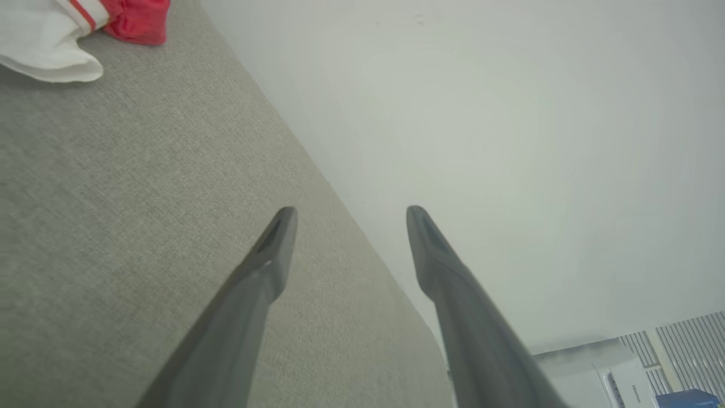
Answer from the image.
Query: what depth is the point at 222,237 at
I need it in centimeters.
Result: The camera sees the point at 222,237 at a depth of 21.9 cm.
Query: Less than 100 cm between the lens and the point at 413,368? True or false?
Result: true
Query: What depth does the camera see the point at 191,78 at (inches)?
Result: The point at 191,78 lies at roughly 10.3 in from the camera.
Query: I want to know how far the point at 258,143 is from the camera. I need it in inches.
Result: From the viewpoint of this photo, the point at 258,143 is 12.6 in away.
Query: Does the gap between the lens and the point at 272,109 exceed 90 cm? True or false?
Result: false
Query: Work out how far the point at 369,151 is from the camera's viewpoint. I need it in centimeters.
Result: Seen from the camera, the point at 369,151 lies at a depth of 64.2 cm.
